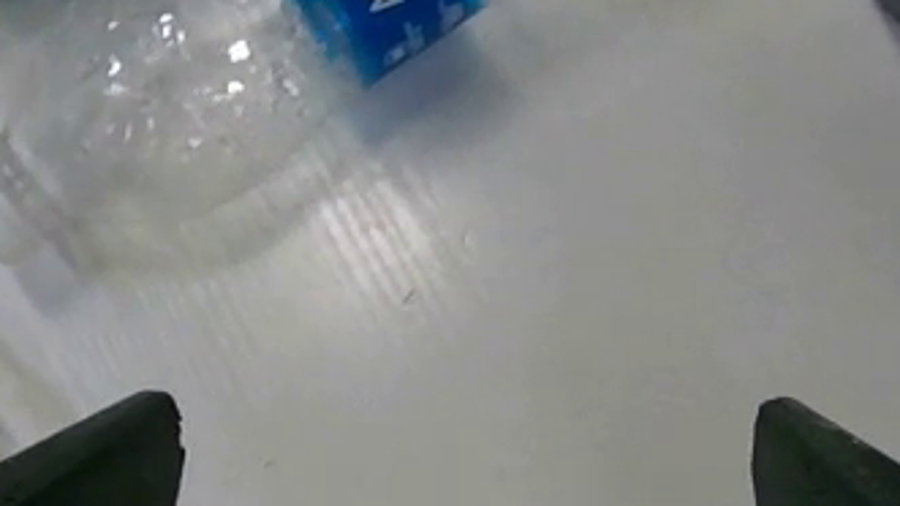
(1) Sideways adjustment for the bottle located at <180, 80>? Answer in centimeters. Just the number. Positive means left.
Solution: 7.9
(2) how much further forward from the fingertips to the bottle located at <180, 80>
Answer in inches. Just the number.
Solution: 5.4
